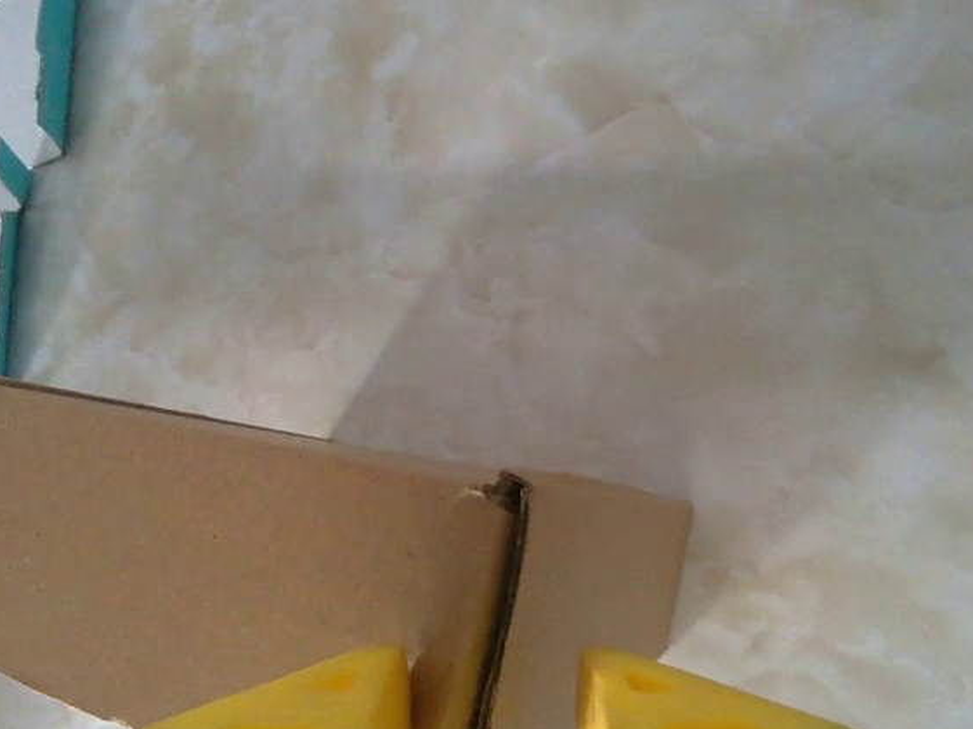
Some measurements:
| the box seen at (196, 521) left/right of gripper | left |
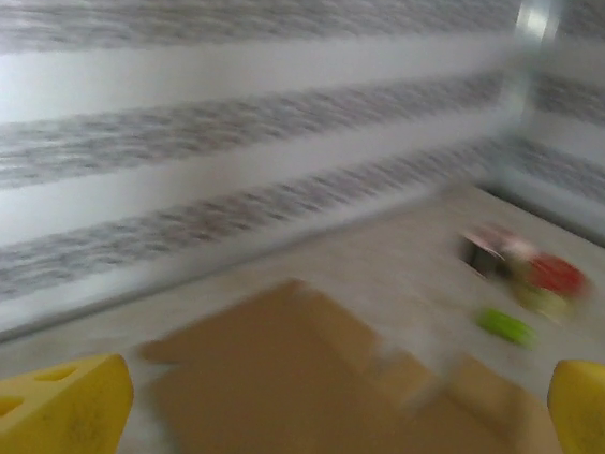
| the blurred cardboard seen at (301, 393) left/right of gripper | left |
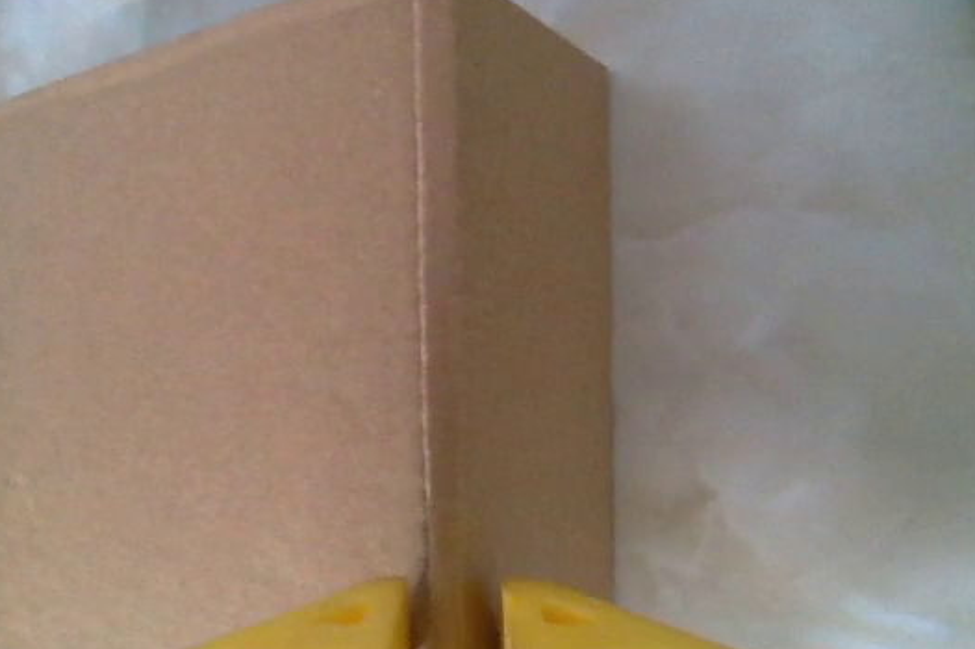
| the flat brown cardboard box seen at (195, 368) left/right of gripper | left |
